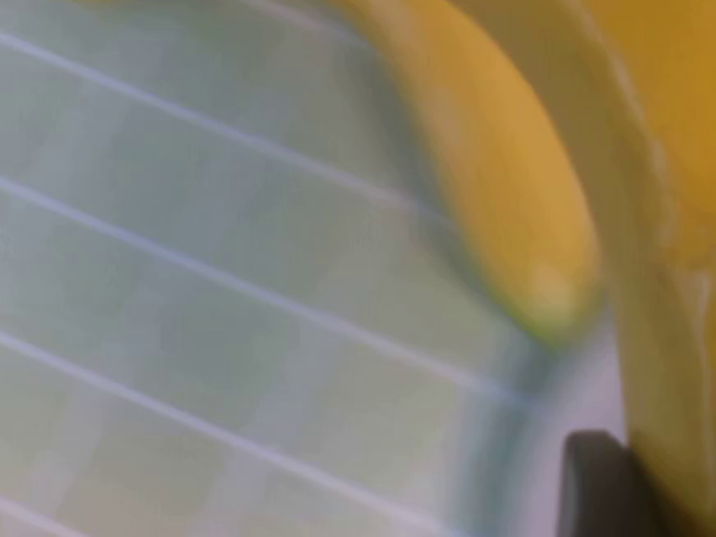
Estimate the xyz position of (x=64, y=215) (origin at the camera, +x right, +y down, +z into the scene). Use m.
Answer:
(-0.090, -0.016, 0.314)

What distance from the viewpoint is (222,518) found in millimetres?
277

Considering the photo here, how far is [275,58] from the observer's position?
0.316m

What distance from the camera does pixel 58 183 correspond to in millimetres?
317

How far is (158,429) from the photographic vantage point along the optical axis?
289 millimetres

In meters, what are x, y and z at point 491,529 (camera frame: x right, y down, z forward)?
(0.036, 0.070, 0.263)

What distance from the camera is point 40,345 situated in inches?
11.92

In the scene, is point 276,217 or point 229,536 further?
point 276,217

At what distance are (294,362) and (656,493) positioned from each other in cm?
19.7

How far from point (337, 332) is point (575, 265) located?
0.071m

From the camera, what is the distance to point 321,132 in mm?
306

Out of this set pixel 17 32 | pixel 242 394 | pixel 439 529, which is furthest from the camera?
pixel 17 32

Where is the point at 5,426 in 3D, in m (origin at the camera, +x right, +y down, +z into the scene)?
(-0.103, 0.047, 0.297)

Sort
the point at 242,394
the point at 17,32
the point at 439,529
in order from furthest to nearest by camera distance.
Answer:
the point at 17,32
the point at 242,394
the point at 439,529

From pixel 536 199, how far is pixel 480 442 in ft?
0.224

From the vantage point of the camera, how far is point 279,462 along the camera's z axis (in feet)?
0.913

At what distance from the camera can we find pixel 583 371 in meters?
0.271

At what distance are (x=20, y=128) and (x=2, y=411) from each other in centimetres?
9.0

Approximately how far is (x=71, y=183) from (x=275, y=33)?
0.078m

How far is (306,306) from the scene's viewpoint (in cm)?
29.2

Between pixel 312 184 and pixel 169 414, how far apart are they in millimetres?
80

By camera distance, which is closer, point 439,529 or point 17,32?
point 439,529
